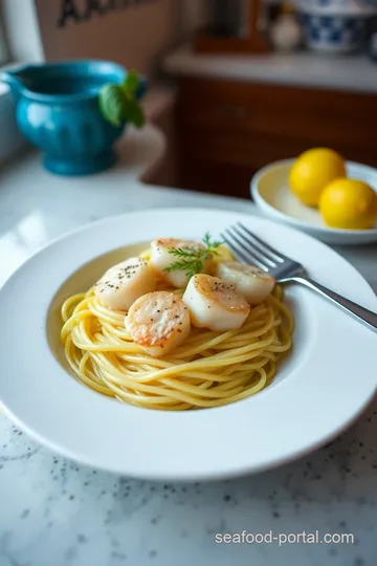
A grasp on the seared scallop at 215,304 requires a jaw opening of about 44 mm.
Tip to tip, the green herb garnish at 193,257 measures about 45 mm.
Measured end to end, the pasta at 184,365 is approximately 146 mm.
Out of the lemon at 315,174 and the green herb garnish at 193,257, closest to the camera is the green herb garnish.
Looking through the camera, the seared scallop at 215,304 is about 552 mm away.
